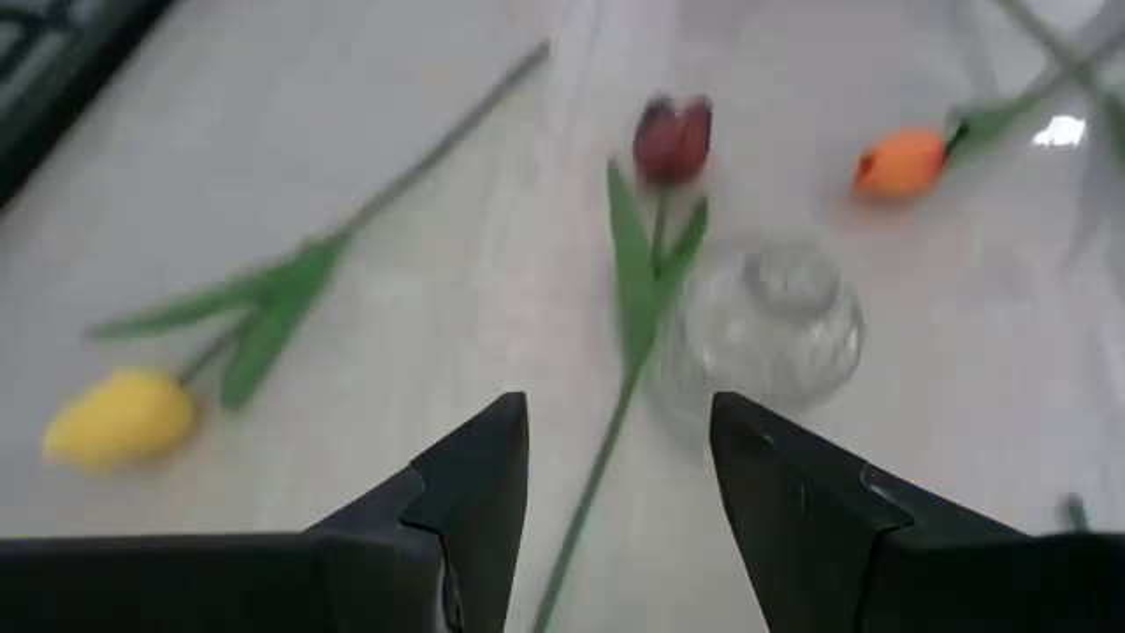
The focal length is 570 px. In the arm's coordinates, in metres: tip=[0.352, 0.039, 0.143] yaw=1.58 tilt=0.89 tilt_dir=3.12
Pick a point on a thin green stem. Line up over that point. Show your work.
Thin green stem: at (565, 556)
Spot straight below the gripper: (581, 550)
Offset right in the image ≈ -0.007 m
Offset up in the image ≈ -0.002 m
Image right, in the arm's axes = (cos(yaw), sin(yaw)) = (cos(1.58), sin(1.58)) = (-0.009, 1.000)
Image up, in the arm's axes = (-sin(yaw), cos(yaw)) = (-1.000, -0.009)
Move = offset right · image right + offset up · image up = -0.007 · (-0.009, 1.000) + (-0.002) · (-1.000, -0.009) = (0.002, -0.007) m
New position = tip + move = (0.352, 0.039) + (0.002, -0.007) = (0.354, 0.032) m
Distance to move = √(0.002² + (-0.007)²) = 0.007 m
Already lined up (within 0.02 m)? 0.007 < 0.02, so yes
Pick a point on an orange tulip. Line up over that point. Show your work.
Orange tulip: at (904, 157)
Spot straight below the gripper: (581, 550)
Offset right in the image ≈ 0.163 m
Offset up in the image ≈ 0.181 m
Image right, in the arm's axes = (cos(yaw), sin(yaw)) = (cos(1.58), sin(1.58)) = (-0.009, 1.000)
Image up, in the arm's axes = (-sin(yaw), cos(yaw)) = (-1.000, -0.009)
Move = offset right · image right + offset up · image up = 0.163 · (-0.009, 1.000) + 0.181 · (-1.000, -0.009) = (-0.182, 0.161) m
New position = tip + move = (0.352, 0.039) + (-0.182, 0.161) = (0.170, 0.200) m
Distance to move = √((-0.182)² + 0.161²) = 0.243 m
Already lined up (within 0.02 m)? 0.243 ≥ 0.02, so no
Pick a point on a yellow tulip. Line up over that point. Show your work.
Yellow tulip: at (130, 419)
Spot straight below the gripper: (581, 550)
Offset right in the image ≈ -0.179 m
Offset up in the image ≈ 0.042 m
Image right, in the arm's axes = (cos(yaw), sin(yaw)) = (cos(1.58), sin(1.58)) = (-0.009, 1.000)
Image up, in the arm's axes = (-sin(yaw), cos(yaw)) = (-1.000, -0.009)
Move = offset right · image right + offset up · image up = -0.179 · (-0.009, 1.000) + 0.042 · (-1.000, -0.009) = (-0.040, -0.179) m
New position = tip + move = (0.352, 0.039) + (-0.040, -0.179) = (0.312, -0.140) m
Distance to move = √((-0.040)² + (-0.179)²) = 0.183 m
Already lined up (within 0.02 m)? 0.183 ≥ 0.02, so no
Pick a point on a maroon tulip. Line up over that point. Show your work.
Maroon tulip: at (674, 130)
Spot straight below the gripper: (581, 550)
Offset right in the image ≈ 0.046 m
Offset up in the image ≈ 0.191 m
Image right, in the arm's axes = (cos(yaw), sin(yaw)) = (cos(1.58), sin(1.58)) = (-0.009, 1.000)
Image up, in the arm's axes = (-sin(yaw), cos(yaw)) = (-1.000, -0.009)
Move = offset right · image right + offset up · image up = 0.046 · (-0.009, 1.000) + 0.191 · (-1.000, -0.009) = (-0.191, 0.044) m
New position = tip + move = (0.352, 0.039) + (-0.191, 0.044) = (0.161, 0.083) m
Distance to move = √((-0.191)² + 0.044²) = 0.196 m
Already lined up (within 0.02 m)? 0.196 ≥ 0.02, so no
